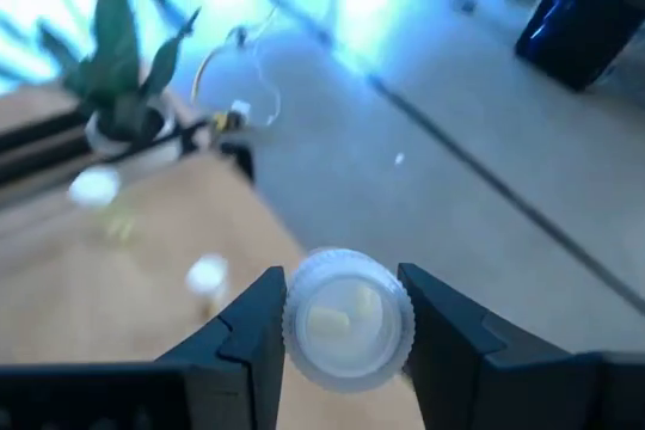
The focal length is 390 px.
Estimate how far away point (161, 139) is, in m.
0.352
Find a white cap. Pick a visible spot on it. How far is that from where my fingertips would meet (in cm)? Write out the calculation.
Where the fingertips would meet: at (342, 281), depth: about 10.9 cm
White cap: at (348, 314), depth: about 8.9 cm
Forward = object depth - fingertip depth = 8.9 - 10.9 = -2.0 cm
Right of the fingertips: about -0.1 cm
Down from the fingertips: about 0.4 cm
Distance = sqrt(forward^2 + right^2 + down^2) = sqrt((-2.0)^2 + (-0.1)^2 + 0.4^2) = 2.0 cm
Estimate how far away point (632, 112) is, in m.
2.156
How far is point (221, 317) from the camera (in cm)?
7.4
